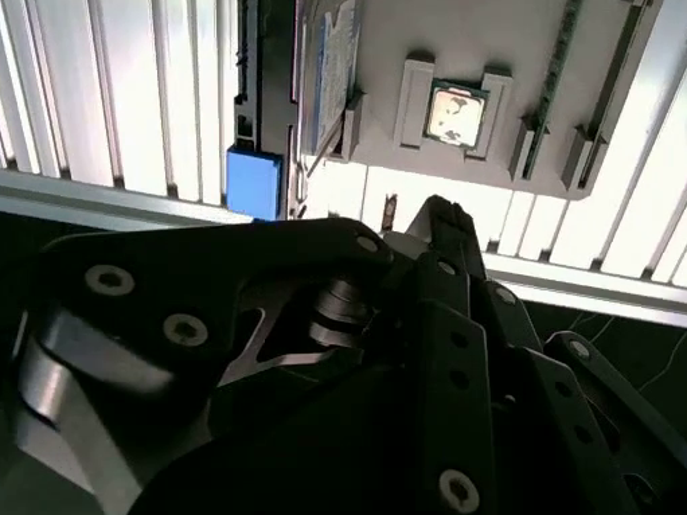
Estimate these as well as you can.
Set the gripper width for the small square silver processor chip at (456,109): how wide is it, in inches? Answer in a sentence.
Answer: To fit around the small square silver processor chip at (456,109), the fingers should spread 1.3 in.
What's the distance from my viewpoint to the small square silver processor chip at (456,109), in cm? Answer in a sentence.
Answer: The small square silver processor chip at (456,109) sits 32.8 cm from the camera.
